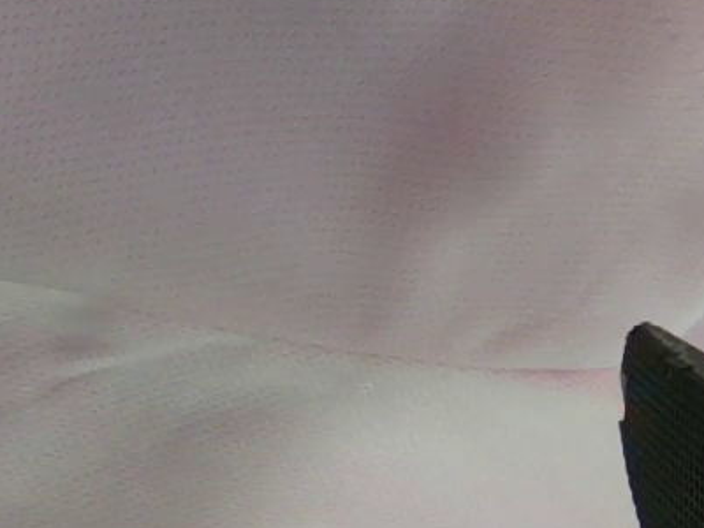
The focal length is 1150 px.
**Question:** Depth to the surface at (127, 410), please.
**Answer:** Approximately 0.188 meters

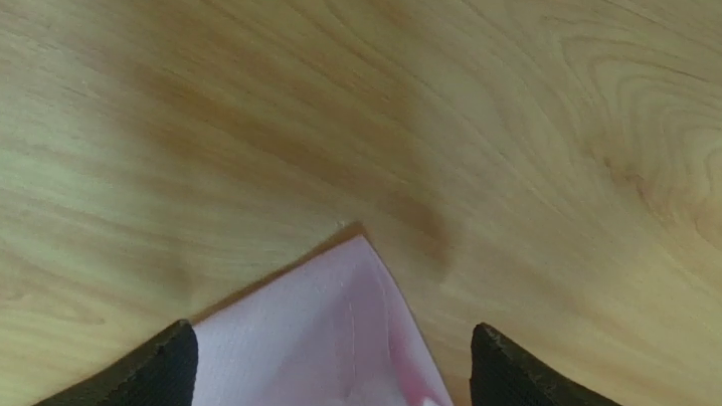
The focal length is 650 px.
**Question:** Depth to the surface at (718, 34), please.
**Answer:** Approximately 0.144 meters

